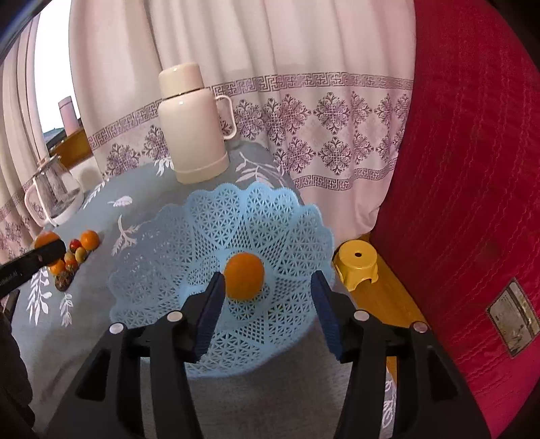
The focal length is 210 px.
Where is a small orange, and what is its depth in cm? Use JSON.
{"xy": [244, 275], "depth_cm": 17.1}
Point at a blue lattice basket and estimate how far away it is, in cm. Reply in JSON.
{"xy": [189, 236], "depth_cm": 24.7}
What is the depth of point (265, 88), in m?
0.499
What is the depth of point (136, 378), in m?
0.049
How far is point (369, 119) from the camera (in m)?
0.661
